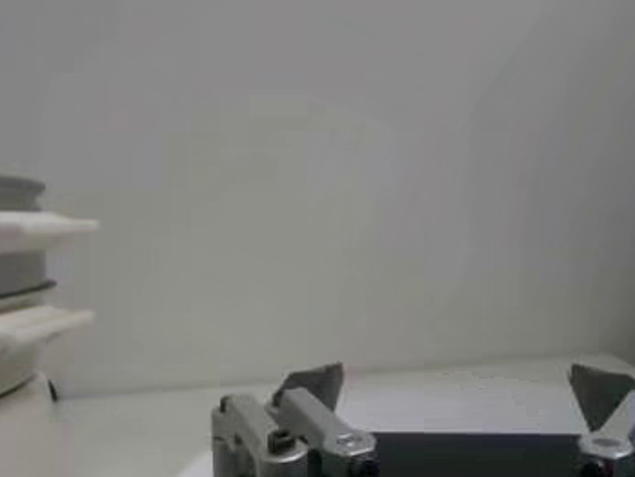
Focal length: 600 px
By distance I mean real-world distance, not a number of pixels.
(1) How far is the spot at 159,22 away from the spot at 19,346?
Solution: It's about 0.426 metres.
(2) What depth would a depth sensor at the camera report for the spot at 159,22?
Solution: 0.697 metres, roughly.
(3) At what distance from the camera does the spot at 19,346 appear?
Solution: I'd say 0.398 metres.
